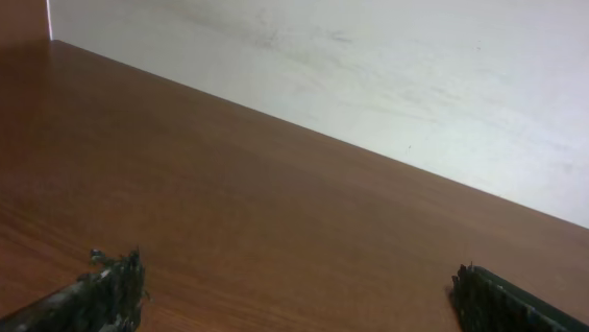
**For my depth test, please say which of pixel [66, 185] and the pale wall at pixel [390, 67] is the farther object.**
The pale wall at pixel [390, 67].

